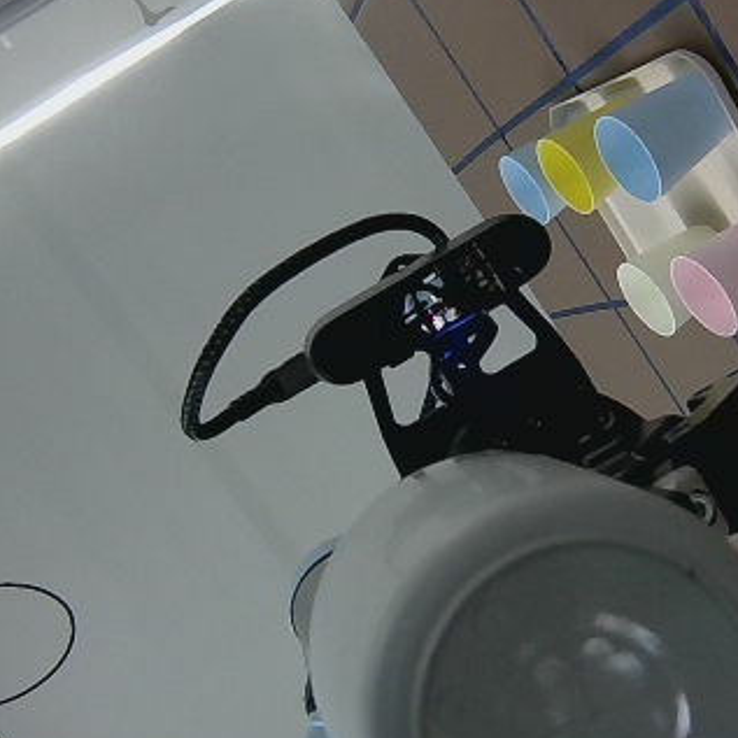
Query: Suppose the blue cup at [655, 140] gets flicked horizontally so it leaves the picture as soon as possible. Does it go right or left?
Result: right
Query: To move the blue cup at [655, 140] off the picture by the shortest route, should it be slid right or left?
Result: right
